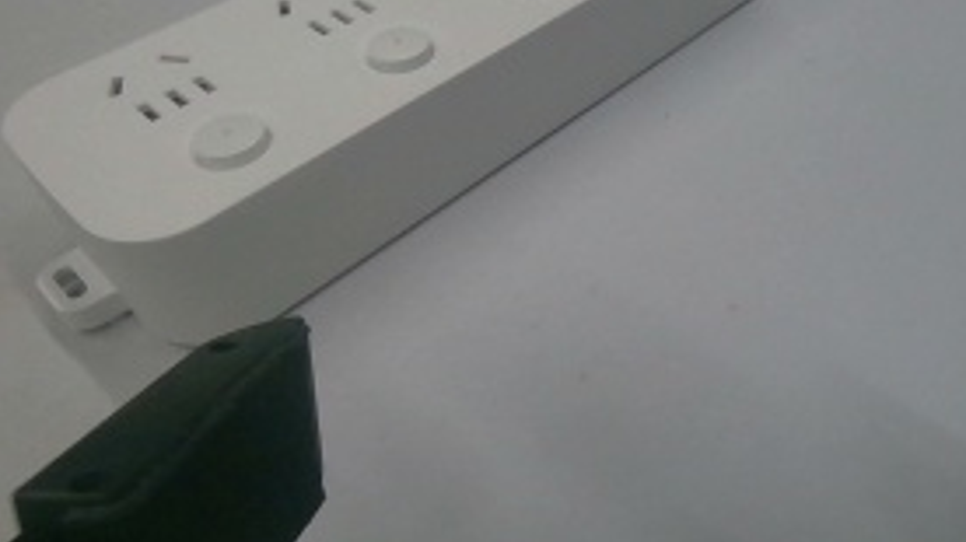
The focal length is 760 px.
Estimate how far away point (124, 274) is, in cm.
14.1
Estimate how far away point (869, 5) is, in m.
0.23
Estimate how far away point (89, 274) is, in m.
0.16
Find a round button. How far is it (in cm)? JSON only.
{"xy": [229, 145], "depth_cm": 14.6}
